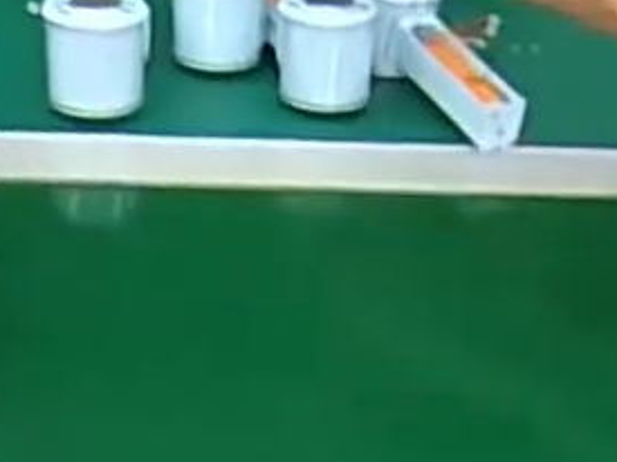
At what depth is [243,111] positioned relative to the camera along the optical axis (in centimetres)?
85.1

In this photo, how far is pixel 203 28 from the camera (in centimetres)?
84.9

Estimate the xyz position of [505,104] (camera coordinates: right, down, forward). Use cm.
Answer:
(11.1, -7.1, 79.5)

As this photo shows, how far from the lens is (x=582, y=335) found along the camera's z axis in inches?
33.01

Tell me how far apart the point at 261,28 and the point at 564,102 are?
0.212 metres

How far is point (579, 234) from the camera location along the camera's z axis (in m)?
0.836

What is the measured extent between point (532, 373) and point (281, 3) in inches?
10.48

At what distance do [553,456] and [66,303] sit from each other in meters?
0.305

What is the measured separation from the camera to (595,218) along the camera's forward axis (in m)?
0.833

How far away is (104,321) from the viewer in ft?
2.818

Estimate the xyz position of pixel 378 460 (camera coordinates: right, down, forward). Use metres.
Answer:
(0.043, 0.141, 0.867)

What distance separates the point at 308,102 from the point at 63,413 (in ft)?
0.787

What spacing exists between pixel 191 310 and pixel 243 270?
4.0 centimetres

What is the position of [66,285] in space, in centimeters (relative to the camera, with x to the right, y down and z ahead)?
(-14.6, 3.3, 85.1)

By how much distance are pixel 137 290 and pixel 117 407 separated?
0.072 meters

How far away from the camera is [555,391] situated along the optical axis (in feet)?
2.767

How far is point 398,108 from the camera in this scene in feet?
2.904

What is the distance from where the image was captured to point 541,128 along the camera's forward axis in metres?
0.932
